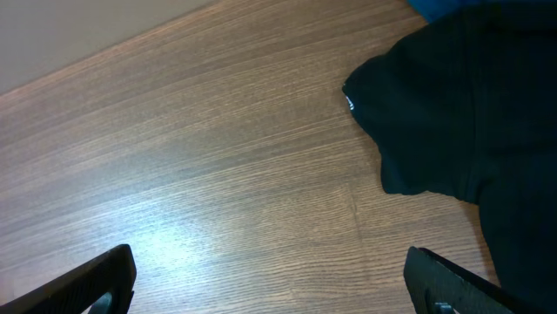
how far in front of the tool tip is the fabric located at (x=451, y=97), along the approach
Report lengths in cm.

Moving straight along its axis, the tool tip reaches the level of the fabric located at (x=451, y=97) after 18.7 cm.

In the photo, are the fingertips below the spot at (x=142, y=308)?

No.

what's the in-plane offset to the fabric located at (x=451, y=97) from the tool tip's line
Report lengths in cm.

To aim the arm at the fabric located at (x=451, y=97), jog it 16.0 cm right and 1.3 cm up.

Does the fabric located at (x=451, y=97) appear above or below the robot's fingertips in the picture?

In the picture, the fabric located at (x=451, y=97) is above the robot's fingertips.

